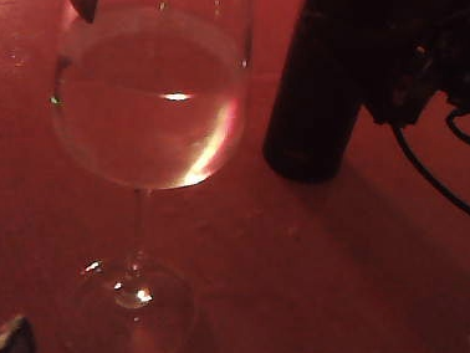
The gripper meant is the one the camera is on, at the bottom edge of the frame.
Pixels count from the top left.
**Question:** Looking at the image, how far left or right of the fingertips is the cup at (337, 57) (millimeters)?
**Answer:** Right by 29 millimeters.

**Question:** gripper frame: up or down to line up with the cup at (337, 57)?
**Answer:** Down.

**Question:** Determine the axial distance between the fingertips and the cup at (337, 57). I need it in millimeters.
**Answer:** 282 millimeters.

